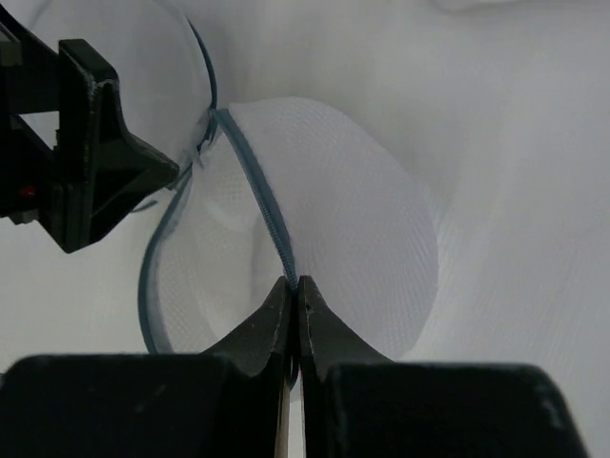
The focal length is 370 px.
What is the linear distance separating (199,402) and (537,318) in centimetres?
32.2

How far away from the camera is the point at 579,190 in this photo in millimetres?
274

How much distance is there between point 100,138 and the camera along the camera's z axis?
0.161 m

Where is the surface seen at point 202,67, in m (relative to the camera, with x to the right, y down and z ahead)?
(-0.077, -0.123, 0.278)

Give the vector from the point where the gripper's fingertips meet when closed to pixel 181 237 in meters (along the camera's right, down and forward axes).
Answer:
(-0.089, -0.017, 0.131)

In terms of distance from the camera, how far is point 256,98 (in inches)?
10.97

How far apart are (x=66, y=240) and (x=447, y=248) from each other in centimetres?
24.8

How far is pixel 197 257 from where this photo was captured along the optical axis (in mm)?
276

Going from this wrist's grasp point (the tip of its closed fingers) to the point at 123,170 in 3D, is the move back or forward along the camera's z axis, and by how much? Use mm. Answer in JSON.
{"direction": "forward", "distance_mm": 46}

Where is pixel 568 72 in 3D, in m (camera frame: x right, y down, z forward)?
(0.189, -0.114, 0.264)

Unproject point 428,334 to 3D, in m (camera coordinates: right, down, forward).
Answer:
(0.097, 0.080, 0.293)

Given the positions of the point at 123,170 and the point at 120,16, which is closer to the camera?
the point at 123,170

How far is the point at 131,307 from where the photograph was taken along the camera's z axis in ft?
0.994

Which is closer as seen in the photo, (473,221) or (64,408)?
(64,408)

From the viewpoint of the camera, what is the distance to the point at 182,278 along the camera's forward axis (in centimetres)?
27.9

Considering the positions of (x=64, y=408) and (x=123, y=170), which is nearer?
(x=64, y=408)

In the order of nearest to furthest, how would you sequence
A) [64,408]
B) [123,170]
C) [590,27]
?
1. [64,408]
2. [123,170]
3. [590,27]

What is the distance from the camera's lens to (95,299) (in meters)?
0.304

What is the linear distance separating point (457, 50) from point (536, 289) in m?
0.189

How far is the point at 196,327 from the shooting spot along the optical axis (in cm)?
27.5

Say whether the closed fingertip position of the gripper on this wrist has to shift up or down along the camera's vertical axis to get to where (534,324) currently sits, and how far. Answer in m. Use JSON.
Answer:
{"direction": "down", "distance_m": 0.052}

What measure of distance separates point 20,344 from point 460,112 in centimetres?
40.2

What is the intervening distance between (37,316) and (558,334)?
42.2 centimetres

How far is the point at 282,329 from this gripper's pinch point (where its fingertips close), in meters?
0.058

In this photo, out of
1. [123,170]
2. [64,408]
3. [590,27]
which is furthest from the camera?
[590,27]

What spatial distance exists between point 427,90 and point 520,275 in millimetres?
157

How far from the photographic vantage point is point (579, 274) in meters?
0.281
